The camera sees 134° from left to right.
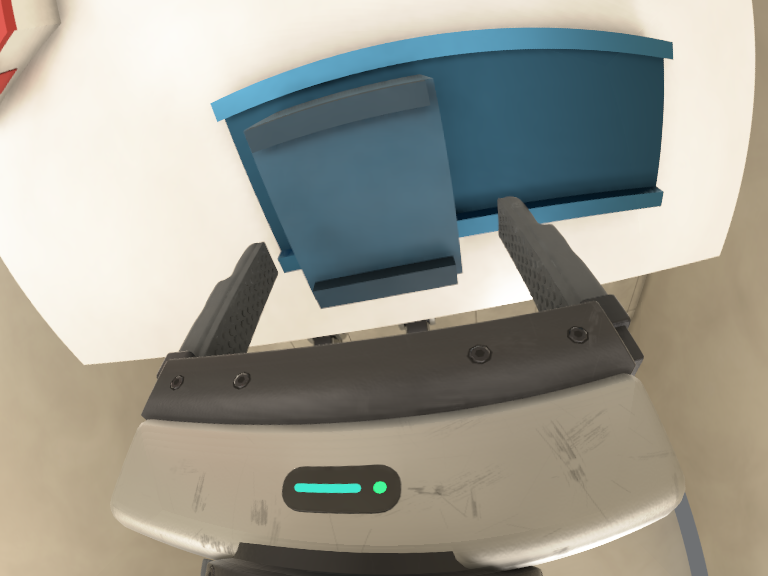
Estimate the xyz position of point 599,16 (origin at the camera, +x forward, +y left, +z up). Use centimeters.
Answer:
(15.3, -16.9, 21.2)

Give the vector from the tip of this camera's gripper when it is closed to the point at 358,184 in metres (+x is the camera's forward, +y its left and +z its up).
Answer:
(0.019, 0.012, 0.031)

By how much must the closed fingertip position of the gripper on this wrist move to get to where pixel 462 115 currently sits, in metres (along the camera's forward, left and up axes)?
(0.049, -0.056, 0.095)

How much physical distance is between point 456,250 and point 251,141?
0.434 ft

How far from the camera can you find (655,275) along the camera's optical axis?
1.230m

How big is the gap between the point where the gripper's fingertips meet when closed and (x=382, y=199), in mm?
35

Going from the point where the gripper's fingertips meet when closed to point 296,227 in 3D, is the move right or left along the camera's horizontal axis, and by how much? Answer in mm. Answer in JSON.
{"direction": "left", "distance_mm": 50}

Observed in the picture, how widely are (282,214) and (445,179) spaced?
9.4cm

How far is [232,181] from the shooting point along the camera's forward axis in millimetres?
250

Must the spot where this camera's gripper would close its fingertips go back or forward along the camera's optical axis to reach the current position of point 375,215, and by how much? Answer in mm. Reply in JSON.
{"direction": "forward", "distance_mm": 31}

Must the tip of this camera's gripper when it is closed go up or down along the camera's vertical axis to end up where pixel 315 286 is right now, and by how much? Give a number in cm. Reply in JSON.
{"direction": "down", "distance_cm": 2.3}

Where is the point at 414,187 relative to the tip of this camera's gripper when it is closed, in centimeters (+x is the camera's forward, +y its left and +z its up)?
(2.0, -1.8, 3.0)

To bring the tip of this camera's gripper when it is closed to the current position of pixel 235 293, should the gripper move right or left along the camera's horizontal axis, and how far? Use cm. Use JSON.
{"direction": "left", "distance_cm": 5.7}

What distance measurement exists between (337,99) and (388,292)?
0.117 metres

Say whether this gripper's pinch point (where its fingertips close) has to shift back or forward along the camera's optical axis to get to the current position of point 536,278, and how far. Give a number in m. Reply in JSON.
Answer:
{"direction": "back", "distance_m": 0.048}

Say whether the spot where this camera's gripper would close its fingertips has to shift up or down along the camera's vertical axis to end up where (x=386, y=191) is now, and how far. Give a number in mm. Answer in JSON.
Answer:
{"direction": "up", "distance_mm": 28}

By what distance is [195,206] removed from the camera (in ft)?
0.860

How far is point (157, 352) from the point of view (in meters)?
0.399

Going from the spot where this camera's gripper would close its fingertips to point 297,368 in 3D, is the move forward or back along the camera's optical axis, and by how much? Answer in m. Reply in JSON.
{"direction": "back", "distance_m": 0.085}

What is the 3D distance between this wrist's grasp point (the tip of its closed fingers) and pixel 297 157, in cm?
6.3
